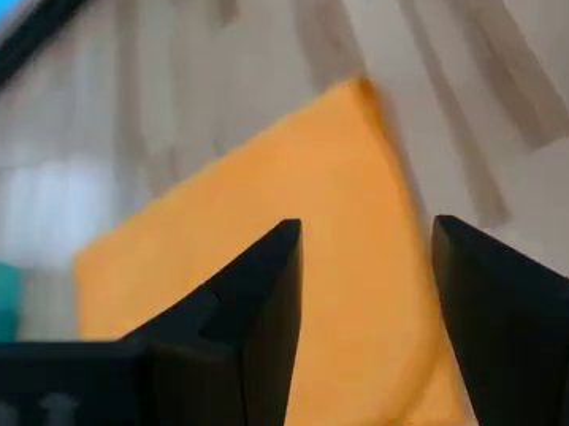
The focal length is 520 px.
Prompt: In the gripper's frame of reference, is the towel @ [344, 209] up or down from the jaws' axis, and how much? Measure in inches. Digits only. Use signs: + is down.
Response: 3

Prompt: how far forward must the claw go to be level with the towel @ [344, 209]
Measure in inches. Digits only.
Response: 7

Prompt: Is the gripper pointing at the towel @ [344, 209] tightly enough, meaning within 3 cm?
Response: No.

